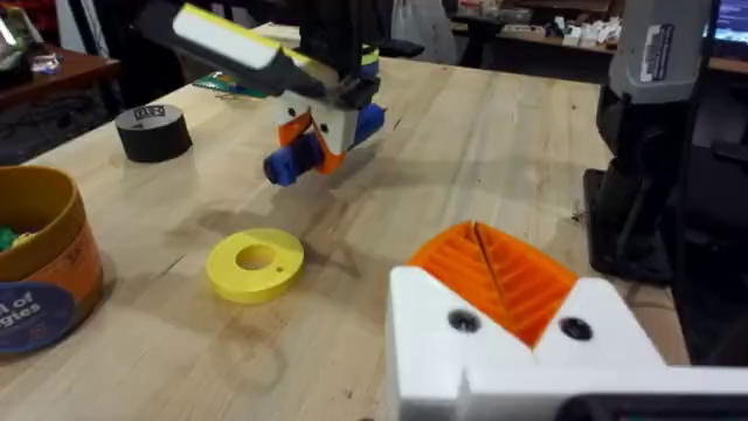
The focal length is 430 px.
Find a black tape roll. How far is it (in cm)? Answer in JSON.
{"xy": [152, 126], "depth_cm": 56.2}
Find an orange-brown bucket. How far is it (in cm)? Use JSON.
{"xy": [50, 267], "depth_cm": 30.7}
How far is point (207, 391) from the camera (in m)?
0.309
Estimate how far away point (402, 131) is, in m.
0.666
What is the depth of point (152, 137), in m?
0.559
